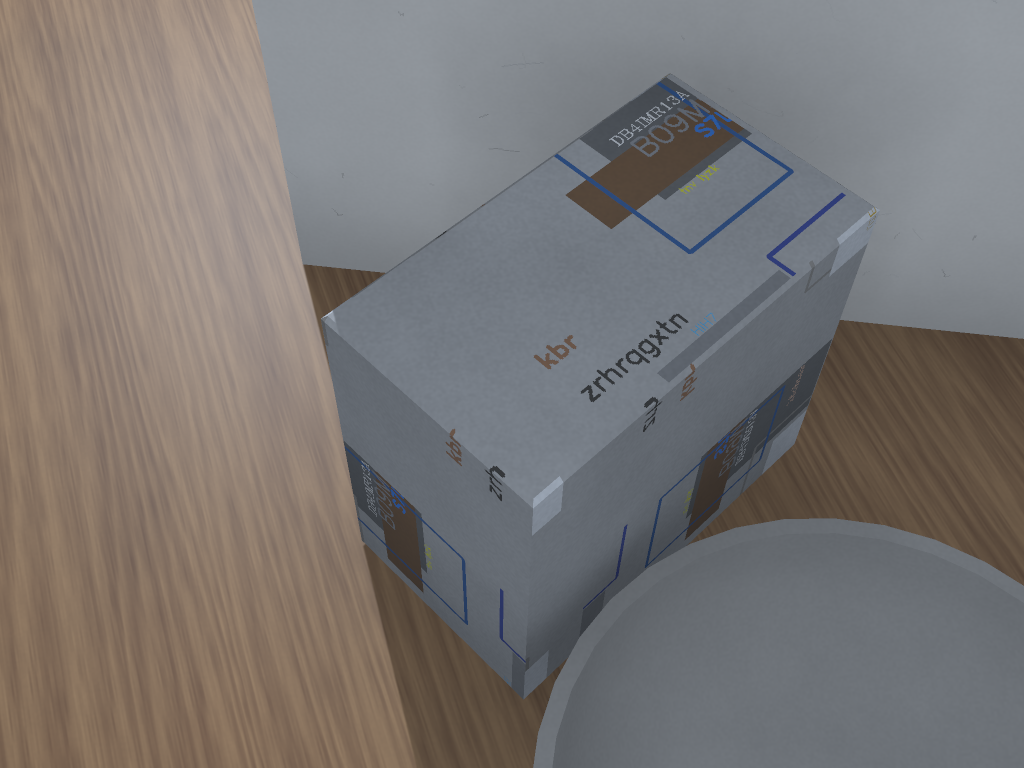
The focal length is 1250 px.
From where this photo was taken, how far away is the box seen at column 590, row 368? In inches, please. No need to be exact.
7

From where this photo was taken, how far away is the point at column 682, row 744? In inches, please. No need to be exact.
9

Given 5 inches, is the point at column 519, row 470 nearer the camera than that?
No

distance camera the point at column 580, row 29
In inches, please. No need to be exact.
9

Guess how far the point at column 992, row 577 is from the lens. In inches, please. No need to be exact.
9

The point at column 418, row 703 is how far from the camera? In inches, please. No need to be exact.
9

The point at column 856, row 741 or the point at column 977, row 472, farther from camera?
point at column 977, row 472

